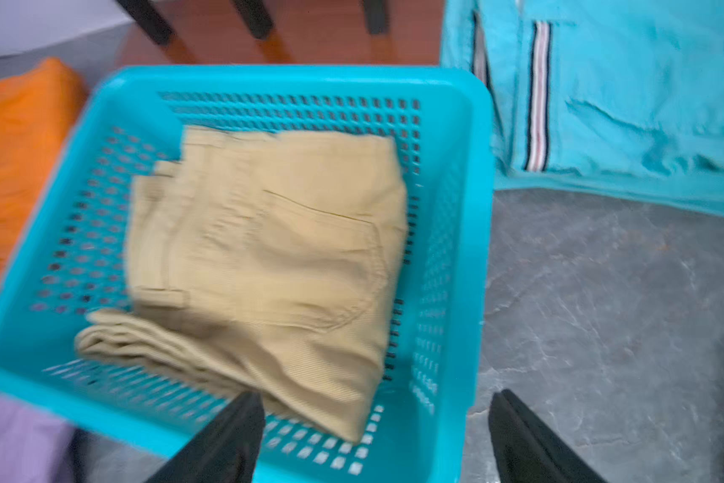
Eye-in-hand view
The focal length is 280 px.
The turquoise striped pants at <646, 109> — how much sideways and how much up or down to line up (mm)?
right: 240, up: 79
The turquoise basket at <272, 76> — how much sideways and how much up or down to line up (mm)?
left: 76, up: 101
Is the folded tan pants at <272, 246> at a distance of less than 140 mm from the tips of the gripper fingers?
No.
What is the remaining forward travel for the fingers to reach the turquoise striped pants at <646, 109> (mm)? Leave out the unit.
213
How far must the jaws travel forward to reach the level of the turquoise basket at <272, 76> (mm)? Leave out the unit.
187
